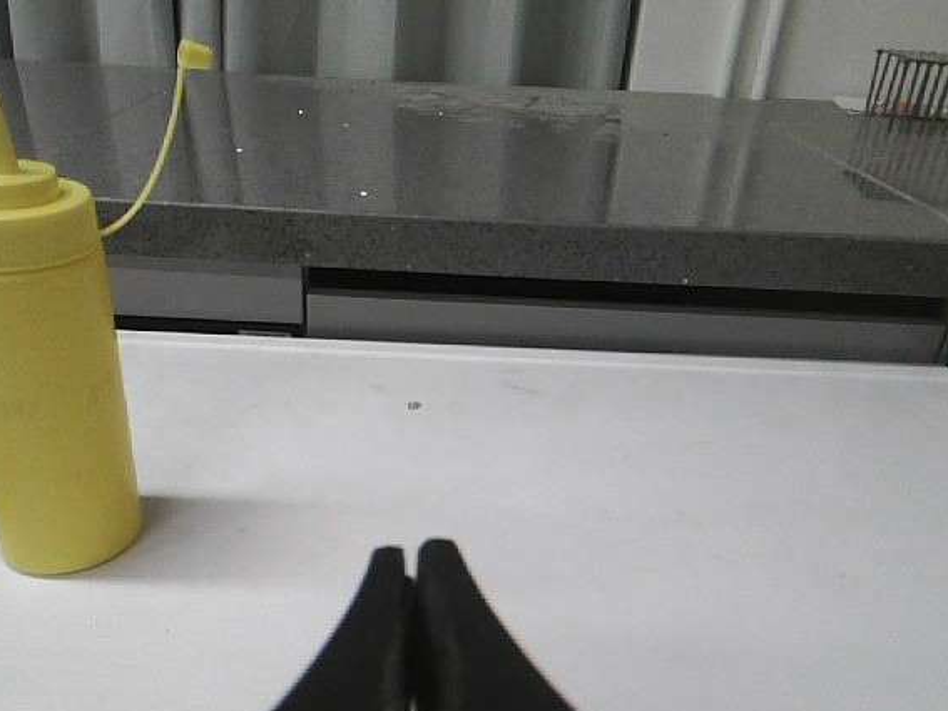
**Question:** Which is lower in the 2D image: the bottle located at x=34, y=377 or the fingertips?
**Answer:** The fingertips.

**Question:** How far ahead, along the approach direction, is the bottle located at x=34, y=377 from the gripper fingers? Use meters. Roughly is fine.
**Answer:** 0.20 m.

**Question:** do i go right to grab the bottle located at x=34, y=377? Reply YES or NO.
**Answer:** NO.

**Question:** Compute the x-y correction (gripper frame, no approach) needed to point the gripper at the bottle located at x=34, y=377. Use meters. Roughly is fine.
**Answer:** 0.15 m left / 0.04 m down.

